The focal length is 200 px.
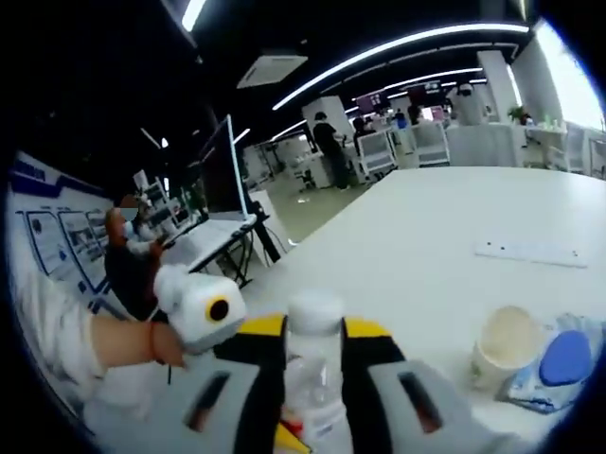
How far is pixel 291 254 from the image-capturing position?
21.27 inches

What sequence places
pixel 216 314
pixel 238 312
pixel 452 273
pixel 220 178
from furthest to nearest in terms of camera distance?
pixel 220 178 → pixel 452 273 → pixel 238 312 → pixel 216 314

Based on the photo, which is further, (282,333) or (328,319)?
(328,319)

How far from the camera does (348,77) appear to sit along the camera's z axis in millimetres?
4104

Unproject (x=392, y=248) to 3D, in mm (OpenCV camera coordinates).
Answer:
(170, 40, 399)

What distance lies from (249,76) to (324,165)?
2.247 m

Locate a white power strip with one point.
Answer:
[526, 252]

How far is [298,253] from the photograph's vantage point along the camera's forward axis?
0.537 meters

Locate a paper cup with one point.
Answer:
(505, 344)

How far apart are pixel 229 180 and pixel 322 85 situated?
5751mm

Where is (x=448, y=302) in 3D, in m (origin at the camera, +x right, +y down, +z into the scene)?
(0.198, 0.106, 0.226)

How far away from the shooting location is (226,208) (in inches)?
19.19

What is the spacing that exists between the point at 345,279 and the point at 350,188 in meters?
3.341

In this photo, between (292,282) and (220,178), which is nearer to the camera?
(292,282)

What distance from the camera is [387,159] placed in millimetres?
2562

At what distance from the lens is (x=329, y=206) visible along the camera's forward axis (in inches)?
122.92

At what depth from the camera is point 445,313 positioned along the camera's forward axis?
213 millimetres

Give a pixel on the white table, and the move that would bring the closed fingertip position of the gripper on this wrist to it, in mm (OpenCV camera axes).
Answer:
(417,246), offset (204, -21, 241)

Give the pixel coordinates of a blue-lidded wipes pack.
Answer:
(560,368)

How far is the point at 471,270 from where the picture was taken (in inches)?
9.78

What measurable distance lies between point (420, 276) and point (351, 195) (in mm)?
3003

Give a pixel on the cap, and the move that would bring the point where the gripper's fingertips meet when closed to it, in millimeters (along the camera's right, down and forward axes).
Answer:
(315, 309), offset (-9, -9, -18)
